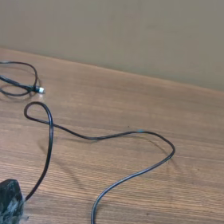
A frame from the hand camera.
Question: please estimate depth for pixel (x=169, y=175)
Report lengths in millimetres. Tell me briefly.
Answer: Pixel (x=169, y=175) lies at roughly 351 mm from the camera.

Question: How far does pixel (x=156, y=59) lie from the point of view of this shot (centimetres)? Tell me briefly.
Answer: Pixel (x=156, y=59) has a depth from the camera of 60.9 cm.

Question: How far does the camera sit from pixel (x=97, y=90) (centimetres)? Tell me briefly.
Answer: Pixel (x=97, y=90) is at a depth of 52.4 cm.

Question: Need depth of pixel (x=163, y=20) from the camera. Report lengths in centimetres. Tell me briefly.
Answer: The depth of pixel (x=163, y=20) is 56.0 cm.

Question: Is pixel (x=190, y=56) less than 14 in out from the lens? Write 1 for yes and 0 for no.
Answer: 0

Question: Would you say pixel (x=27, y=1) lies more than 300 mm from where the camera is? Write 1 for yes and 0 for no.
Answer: 1

